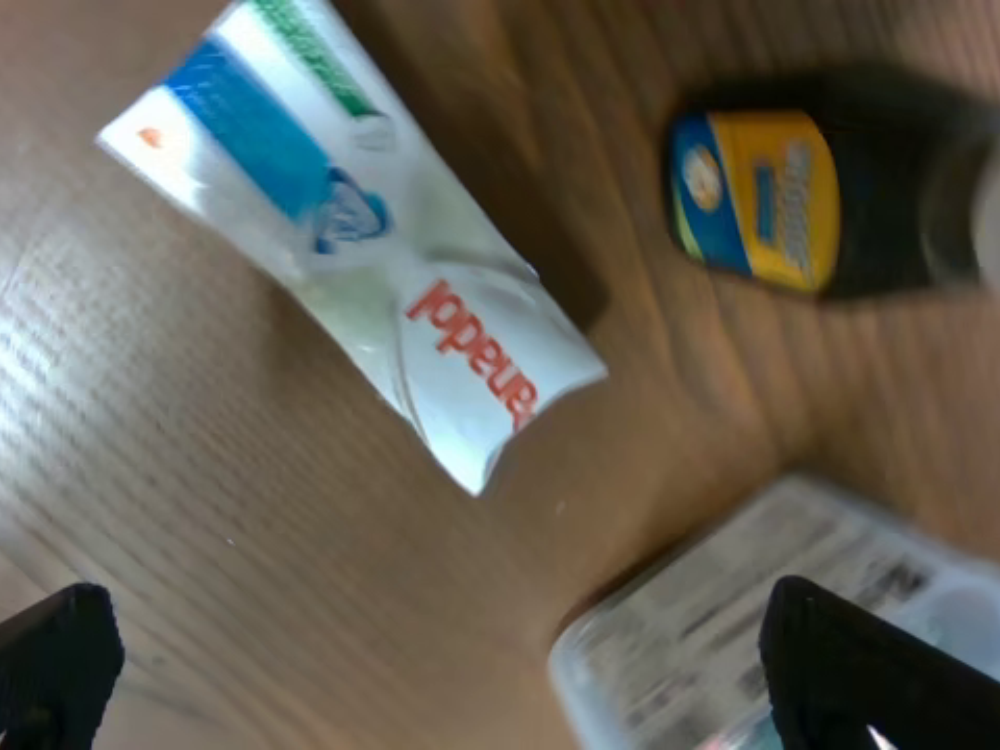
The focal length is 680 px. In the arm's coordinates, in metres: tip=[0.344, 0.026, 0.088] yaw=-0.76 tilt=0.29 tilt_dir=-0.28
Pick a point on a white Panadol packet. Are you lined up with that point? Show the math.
White Panadol packet: pixel (278, 142)
Going straight down, the gripper lands at: (328, 385)
Gap right in the picture: about -0.012 m
Gap up in the picture: about 0.063 m
Picture right, in the arm's axes = (cos(yaw), sin(yaw)) = (cos(-0.76), sin(-0.76)) = (0.725, -0.689)
Picture up, in the arm's axes = (-sin(yaw), cos(yaw)) = (0.689, 0.725)
Move = gap right * picture right + gap up * picture up = -0.012 * (0.725, -0.689) + 0.063 * (0.689, 0.725) = (0.035, 0.054) m
Goal = tip + move = (0.344, 0.026) + (0.035, 0.054) = (0.379, 0.080) m
Length of the move = sqrt(0.035^2 + 0.054^2) = 0.064 m
Lined up (within 0.02 m)? 0.064 >= 0.02, so no
